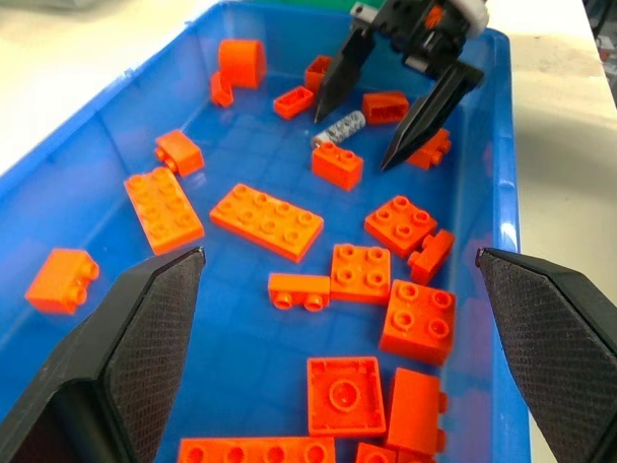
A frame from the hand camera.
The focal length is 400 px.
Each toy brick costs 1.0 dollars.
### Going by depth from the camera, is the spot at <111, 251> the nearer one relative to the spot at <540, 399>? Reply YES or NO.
NO

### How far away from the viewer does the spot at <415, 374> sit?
~6.4 inches

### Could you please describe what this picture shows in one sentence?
A blue tray holds scattered orange toy bricks and a small grey speckled object, with a black pointed gripper reaching in from the top and two dark gripper jaws at the lower edges.

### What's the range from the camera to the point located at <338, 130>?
~10.7 inches

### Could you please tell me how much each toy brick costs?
Each toy brick costs 1.0 dollars.

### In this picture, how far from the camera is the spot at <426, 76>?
~10.1 inches

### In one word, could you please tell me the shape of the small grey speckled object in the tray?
Cylinder

